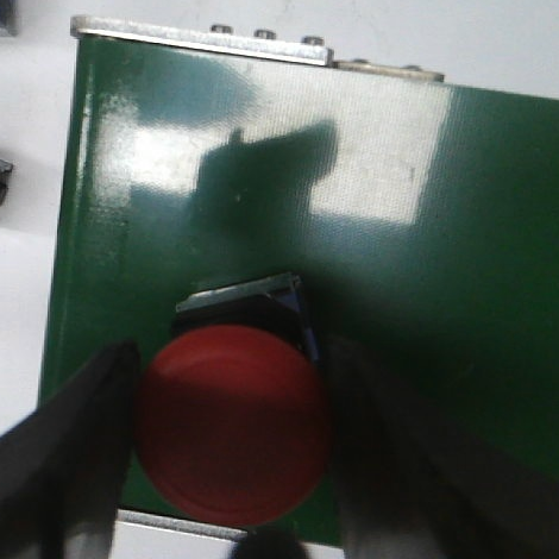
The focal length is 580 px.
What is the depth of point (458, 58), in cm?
23.7
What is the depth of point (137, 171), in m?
0.183
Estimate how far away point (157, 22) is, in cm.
24.4
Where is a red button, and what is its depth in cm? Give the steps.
Position in the image: (234, 419)
Endpoints: (233, 326), (233, 525)
Size in pixels = 525 - 326 = 199 px
Real size ~ 3.8 cm
Distance = focal length * real size / size in pixels = 580 * 3.8 / 199 = 11.1 cm
